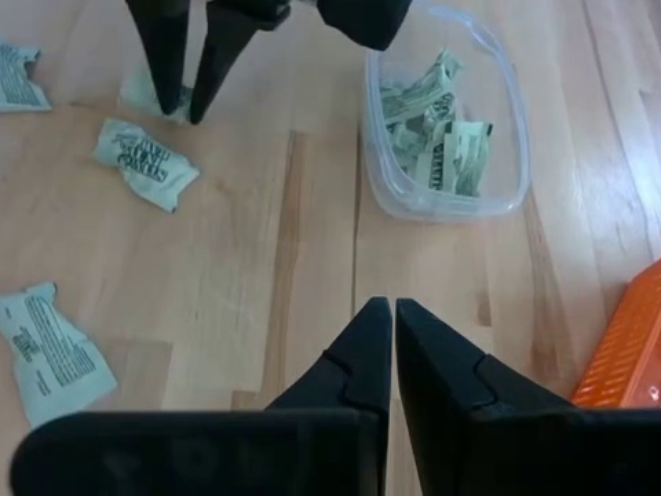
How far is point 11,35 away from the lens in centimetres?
25.6

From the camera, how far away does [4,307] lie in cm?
20.2

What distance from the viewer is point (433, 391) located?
0.070 m

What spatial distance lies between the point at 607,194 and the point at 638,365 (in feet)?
0.535

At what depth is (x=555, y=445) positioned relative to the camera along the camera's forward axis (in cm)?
3.5

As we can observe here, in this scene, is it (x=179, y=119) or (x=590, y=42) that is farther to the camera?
(x=590, y=42)

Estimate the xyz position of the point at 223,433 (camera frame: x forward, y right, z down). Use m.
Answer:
(0.035, -0.008, 0.014)

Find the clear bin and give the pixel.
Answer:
[517,131]

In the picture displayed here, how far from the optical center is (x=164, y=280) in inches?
8.92

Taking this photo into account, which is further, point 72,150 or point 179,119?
point 179,119

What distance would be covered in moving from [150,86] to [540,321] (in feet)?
0.888

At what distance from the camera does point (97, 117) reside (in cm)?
25.0

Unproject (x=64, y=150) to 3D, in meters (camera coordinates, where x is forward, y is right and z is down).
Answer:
(0.239, -0.137, -0.050)

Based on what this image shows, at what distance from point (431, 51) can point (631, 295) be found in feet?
0.717

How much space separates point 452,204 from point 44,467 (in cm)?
21.6

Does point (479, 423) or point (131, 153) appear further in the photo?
point (131, 153)

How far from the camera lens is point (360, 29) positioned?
194 mm

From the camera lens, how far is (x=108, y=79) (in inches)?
10.23
